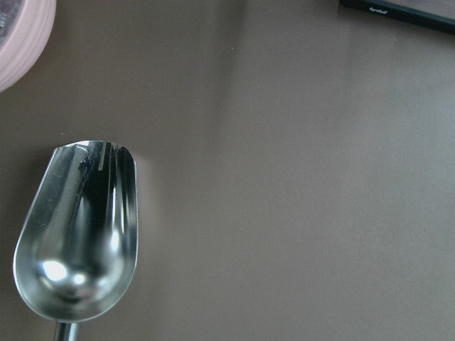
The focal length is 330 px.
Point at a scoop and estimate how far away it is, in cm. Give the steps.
Pixel: (76, 252)
Opposite edges: (54, 320), (113, 144)
Size in pixels = √((113 - 54)² + (320 - 144)²) = 186 px
Real size ≈ 14.6 cm
Depth = focal length × real size / size in pixels = 330 × 14.6 / 186 = 25.9 cm
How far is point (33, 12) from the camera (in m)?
0.214
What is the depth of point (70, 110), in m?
0.296
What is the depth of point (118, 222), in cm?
27.6
